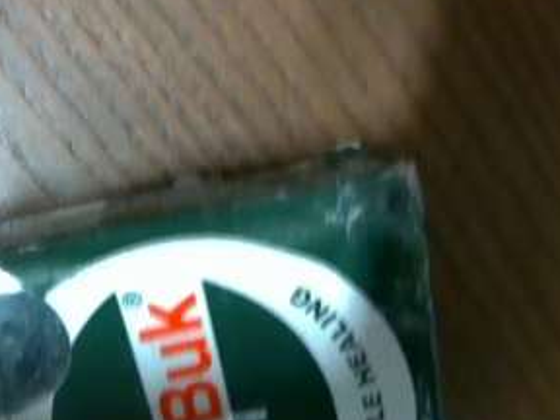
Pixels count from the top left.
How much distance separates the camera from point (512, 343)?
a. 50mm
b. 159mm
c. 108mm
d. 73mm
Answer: c.
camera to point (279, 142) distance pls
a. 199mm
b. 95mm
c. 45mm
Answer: b.
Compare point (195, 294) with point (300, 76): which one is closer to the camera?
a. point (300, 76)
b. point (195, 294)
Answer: b.
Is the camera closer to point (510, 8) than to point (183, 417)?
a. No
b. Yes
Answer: a.
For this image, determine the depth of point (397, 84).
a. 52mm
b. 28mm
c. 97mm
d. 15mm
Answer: c.
